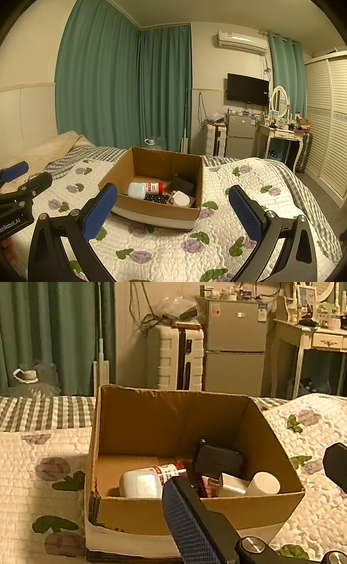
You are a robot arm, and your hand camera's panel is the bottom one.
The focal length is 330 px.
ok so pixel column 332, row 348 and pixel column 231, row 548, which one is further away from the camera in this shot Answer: pixel column 332, row 348
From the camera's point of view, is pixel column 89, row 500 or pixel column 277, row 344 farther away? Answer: pixel column 277, row 344
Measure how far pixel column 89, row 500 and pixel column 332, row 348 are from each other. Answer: 2.06 m
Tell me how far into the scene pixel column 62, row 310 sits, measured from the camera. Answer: 1.99 m
